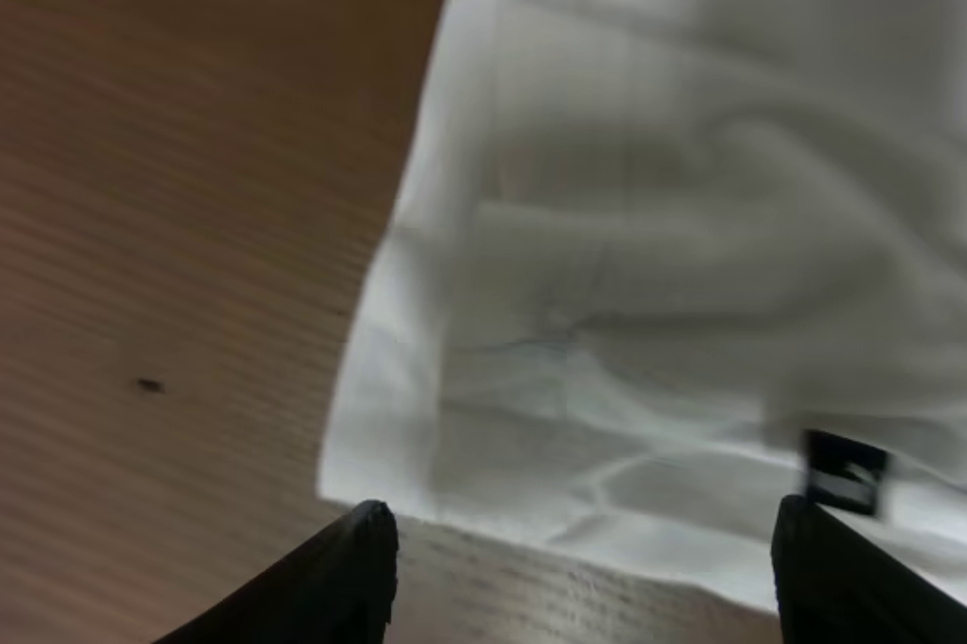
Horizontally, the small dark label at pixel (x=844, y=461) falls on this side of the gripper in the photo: right
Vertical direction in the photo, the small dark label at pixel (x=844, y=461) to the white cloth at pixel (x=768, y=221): up.
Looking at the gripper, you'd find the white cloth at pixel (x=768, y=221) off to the right in this shot.
